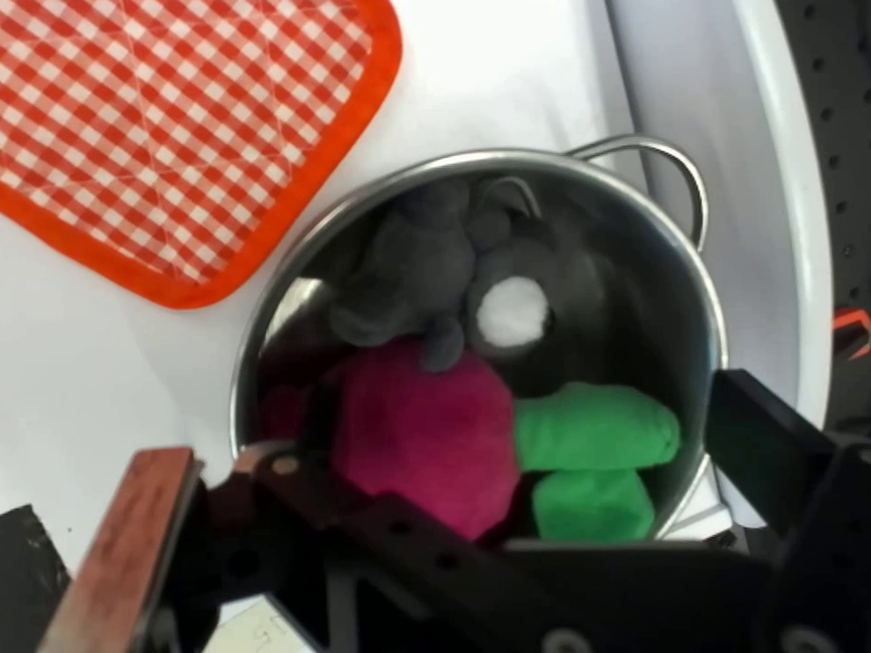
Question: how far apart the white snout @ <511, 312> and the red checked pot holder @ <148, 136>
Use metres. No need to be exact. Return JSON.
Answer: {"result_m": 0.11}

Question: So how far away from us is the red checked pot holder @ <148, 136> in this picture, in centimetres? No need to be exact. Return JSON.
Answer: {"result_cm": 18}

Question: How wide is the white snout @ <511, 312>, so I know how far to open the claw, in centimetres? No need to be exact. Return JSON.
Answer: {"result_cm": 2}

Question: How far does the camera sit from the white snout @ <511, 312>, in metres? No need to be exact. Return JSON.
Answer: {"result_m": 0.18}

